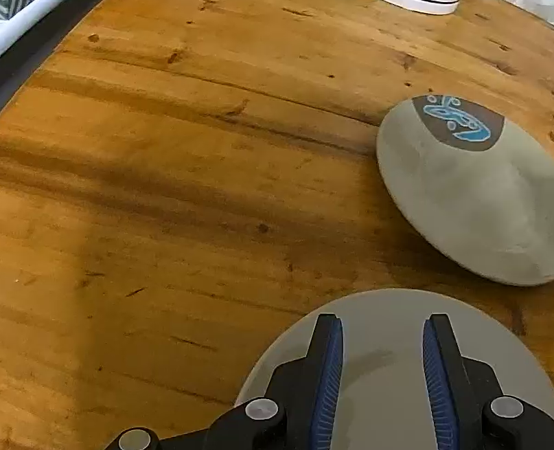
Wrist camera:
- What is the depth value of the spot at column 176, row 266? [millimetres]
- 195mm or so.
- How long would a straight line from the spot at column 176, row 266 to the spot at column 383, row 200 be? [millimetres]
- Around 119mm.
- The spot at column 383, row 200 vs the spot at column 286, row 391: how much deeper into the scene is the first? [millimetres]
- About 143mm.
- Work out how far the spot at column 501, row 355 is from the camera's viewpoint. [millimetres]
- It's about 156mm away.
- Which one is closer up, the spot at column 287, row 297 or the spot at column 204, row 78?
- Closer: the spot at column 287, row 297
- Does the spot at column 117, row 205 fall at a range of less than 80mm from the camera? Answer yes or no.
- No
- Any idea how far the spot at column 204, row 78 is from the spot at column 286, row 391? [millimetres]
- Looks like 228mm.
